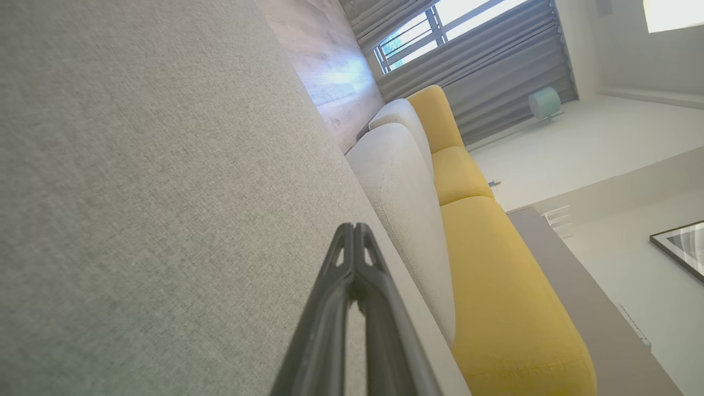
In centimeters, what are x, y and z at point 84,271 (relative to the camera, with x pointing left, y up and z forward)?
(10.2, -2.4, 9.9)

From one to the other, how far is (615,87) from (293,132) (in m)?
3.941

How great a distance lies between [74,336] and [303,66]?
1.536 meters

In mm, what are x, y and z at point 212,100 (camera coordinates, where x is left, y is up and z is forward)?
(98, 77, 187)

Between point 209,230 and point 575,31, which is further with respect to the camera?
point 575,31

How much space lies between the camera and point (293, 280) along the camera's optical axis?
191 mm

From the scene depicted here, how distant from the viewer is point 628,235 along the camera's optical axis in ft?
5.029

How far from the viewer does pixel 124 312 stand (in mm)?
106

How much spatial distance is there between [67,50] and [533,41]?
156.10 inches

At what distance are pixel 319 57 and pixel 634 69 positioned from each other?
9.767 feet

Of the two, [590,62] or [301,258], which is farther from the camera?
[590,62]

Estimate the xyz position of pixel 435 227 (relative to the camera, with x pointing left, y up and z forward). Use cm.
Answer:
(-30.9, -6.7, 99.3)

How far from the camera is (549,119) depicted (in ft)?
9.664

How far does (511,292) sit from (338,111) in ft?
4.323

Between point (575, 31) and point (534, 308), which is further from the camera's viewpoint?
point (575, 31)

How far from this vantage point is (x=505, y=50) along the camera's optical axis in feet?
9.828

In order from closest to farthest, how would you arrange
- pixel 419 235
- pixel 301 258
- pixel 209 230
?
pixel 209 230, pixel 301 258, pixel 419 235

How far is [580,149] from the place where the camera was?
2085 mm

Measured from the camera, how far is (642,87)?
2369mm

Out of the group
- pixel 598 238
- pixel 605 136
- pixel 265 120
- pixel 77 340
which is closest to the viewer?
pixel 77 340

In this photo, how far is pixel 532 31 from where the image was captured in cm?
287.3

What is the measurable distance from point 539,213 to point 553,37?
7.851 feet

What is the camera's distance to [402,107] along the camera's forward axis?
206.8 cm
